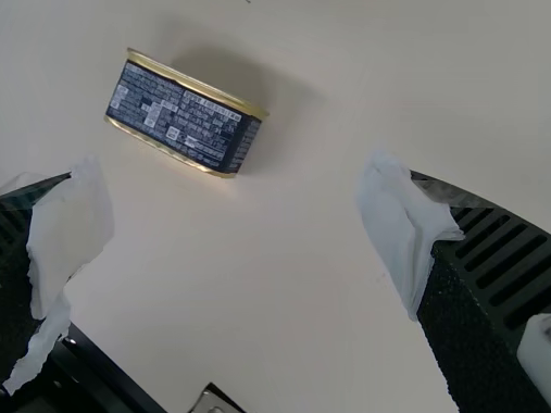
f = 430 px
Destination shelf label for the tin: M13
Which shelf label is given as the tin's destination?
The tin should go to the shelf labelled M13.
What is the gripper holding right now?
The gripper isn't holding anything.
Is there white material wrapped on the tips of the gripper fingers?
Yes, there is.
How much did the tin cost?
Can't tell from the photo.
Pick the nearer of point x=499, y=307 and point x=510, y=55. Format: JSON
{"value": "point x=499, y=307"}
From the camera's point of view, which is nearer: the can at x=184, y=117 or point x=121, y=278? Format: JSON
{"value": "can at x=184, y=117"}
